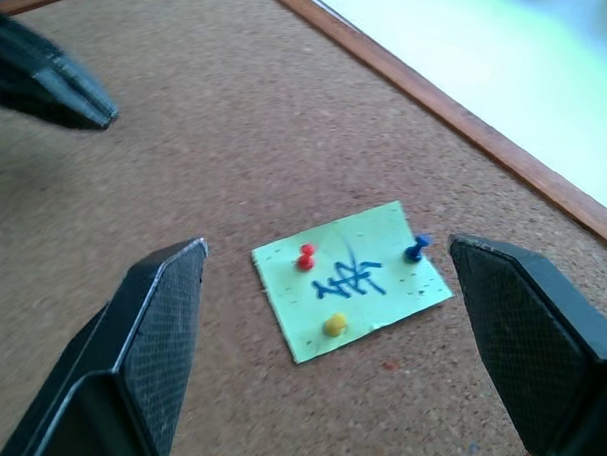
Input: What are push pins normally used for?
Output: Fastening paper to a board
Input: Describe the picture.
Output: A pale green paper with blue handwriting and red, blue and yellow push pins sits on a wood-framed cork surface, with dark gripper fingers around it.
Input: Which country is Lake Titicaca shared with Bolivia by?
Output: Peru
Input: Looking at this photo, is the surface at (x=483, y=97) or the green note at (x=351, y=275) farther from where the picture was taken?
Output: the surface at (x=483, y=97)
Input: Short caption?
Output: Pinned note on a cork board
